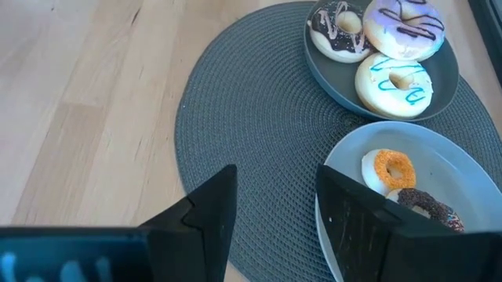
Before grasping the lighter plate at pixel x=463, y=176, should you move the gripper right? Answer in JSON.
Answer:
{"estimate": true}
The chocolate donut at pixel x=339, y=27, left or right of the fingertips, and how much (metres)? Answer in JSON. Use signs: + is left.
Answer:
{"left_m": -0.089}
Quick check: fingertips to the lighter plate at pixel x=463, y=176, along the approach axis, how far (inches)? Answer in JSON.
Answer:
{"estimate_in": 5.3}
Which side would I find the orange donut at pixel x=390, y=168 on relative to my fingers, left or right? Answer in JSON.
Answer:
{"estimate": "right"}
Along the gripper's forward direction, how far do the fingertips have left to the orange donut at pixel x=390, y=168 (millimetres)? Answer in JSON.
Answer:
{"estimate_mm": 119}
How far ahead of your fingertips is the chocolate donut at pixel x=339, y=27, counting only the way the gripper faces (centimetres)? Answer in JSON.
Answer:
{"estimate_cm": 21.8}
